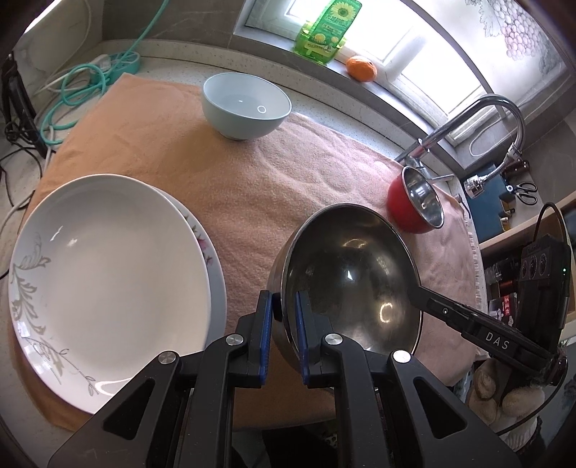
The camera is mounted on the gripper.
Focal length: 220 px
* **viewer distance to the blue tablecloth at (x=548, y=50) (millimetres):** Not visible.
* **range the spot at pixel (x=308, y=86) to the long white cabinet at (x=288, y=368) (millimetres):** Long white cabinet not found.
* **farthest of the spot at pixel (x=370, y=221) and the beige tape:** Not visible.
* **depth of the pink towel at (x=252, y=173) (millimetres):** 244
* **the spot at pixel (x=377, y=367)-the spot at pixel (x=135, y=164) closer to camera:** spot at pixel (x=377, y=367)
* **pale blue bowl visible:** Yes.
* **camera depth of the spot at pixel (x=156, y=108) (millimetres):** 228
